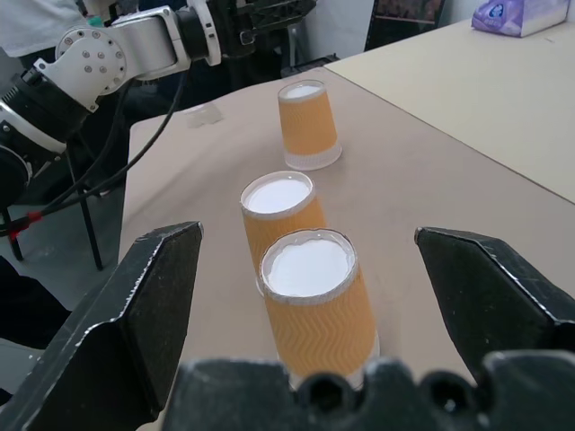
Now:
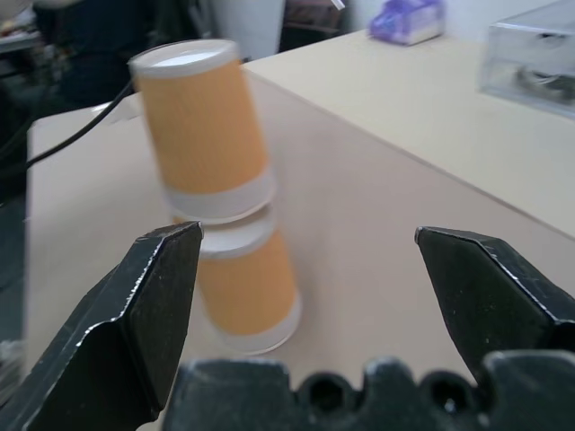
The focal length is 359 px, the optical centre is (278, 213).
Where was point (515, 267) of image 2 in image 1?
on the gripper
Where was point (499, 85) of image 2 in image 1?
out of view
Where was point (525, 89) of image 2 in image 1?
out of view
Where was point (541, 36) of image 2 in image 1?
out of view
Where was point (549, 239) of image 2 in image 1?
out of view
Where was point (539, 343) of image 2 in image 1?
on the gripper
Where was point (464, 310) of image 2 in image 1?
on the gripper
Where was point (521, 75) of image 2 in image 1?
out of view
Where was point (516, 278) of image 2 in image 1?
on the gripper
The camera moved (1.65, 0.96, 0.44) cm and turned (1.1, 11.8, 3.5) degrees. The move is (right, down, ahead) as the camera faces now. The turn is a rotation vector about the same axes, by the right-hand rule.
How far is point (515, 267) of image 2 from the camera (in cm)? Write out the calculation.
Match in image 1: it moves with the camera, so can't triangulate
Depth by eye ≈ 6.8 cm
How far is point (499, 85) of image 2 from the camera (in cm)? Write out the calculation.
Match in image 1: out of view, so can't triangulate
Depth by eye ≈ 47.5 cm
